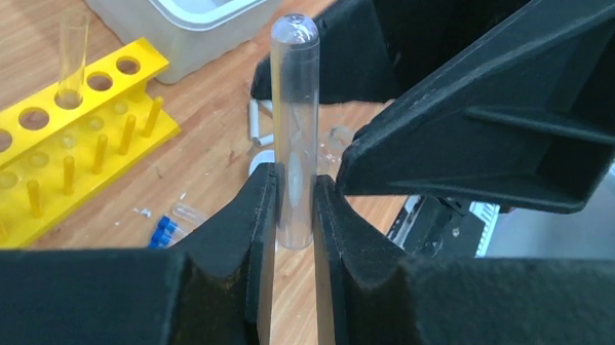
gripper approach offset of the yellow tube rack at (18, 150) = 11.3 cm.
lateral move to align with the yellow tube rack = Left 21.4 cm.
